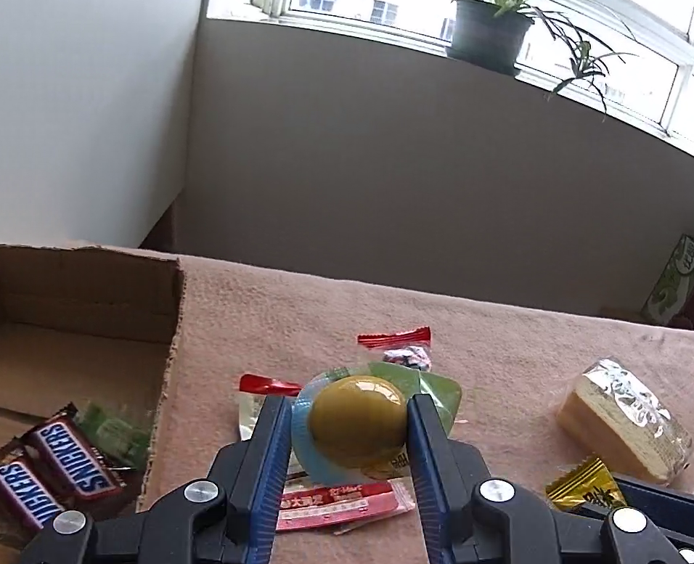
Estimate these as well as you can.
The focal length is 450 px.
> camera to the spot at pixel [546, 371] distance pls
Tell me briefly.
341 millimetres or so.
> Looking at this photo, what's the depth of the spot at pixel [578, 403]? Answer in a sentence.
The spot at pixel [578, 403] sits about 277 millimetres away.
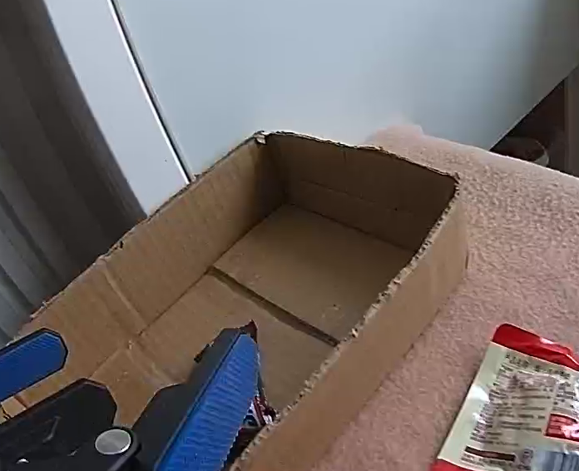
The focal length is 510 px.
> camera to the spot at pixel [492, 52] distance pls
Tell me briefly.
519 millimetres or so.
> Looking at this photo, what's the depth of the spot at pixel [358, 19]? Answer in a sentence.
The spot at pixel [358, 19] sits about 388 millimetres away.
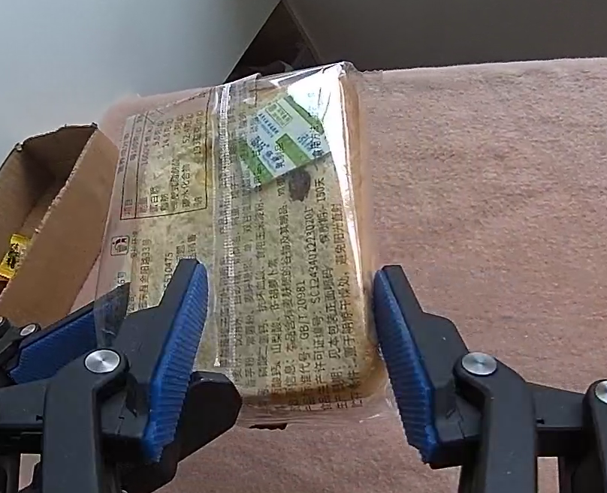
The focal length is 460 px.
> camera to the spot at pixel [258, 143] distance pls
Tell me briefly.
146 millimetres or so.
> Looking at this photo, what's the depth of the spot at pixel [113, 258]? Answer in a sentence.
The spot at pixel [113, 258] sits about 154 millimetres away.
